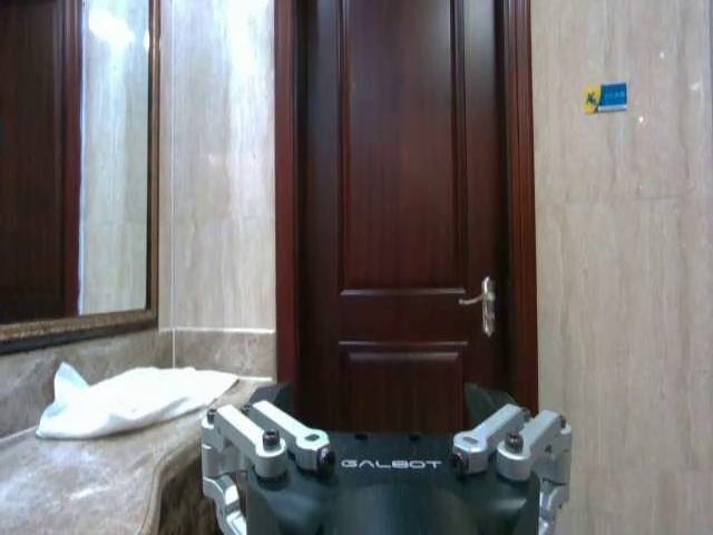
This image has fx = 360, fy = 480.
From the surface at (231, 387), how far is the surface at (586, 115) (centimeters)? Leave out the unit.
124.9

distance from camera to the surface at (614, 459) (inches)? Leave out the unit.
42.4

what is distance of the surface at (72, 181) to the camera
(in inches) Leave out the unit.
50.8

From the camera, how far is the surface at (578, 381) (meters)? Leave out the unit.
1.093

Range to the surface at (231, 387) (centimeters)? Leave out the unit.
109.8

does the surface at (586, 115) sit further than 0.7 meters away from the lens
yes

